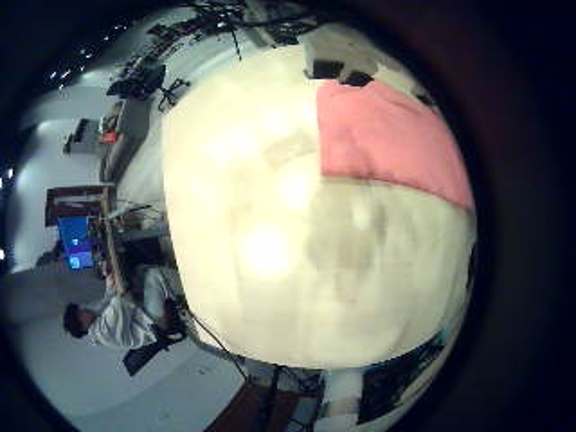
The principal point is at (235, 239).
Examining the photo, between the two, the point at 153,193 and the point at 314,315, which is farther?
the point at 153,193

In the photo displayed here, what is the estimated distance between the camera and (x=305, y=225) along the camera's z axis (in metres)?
0.183

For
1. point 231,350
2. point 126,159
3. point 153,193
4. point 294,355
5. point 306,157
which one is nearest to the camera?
point 306,157

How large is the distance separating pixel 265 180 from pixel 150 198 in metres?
2.174

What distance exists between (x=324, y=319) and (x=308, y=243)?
136 mm

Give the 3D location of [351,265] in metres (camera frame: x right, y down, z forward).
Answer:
(0.168, 0.037, 0.153)

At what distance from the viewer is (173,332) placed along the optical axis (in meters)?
0.962

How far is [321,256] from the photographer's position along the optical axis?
17.6cm

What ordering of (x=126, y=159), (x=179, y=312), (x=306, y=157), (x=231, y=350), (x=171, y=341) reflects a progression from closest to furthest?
(x=306, y=157), (x=231, y=350), (x=171, y=341), (x=179, y=312), (x=126, y=159)

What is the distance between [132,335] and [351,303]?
4.284 feet

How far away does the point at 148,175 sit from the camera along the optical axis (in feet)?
5.907

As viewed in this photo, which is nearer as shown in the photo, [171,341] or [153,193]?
[171,341]

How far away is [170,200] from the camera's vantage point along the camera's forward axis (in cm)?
33.7

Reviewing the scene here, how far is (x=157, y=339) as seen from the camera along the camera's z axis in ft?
2.637

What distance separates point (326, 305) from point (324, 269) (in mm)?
63

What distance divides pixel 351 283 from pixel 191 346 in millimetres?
2363

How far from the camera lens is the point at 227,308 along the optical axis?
0.936 feet

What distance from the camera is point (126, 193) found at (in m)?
2.452

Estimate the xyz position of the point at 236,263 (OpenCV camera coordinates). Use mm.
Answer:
(3, 46, 254)

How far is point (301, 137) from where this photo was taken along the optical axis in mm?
156

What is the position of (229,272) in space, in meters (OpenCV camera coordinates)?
(-0.012, 0.067, 0.266)

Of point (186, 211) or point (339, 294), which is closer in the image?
point (339, 294)

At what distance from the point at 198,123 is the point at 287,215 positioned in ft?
0.981
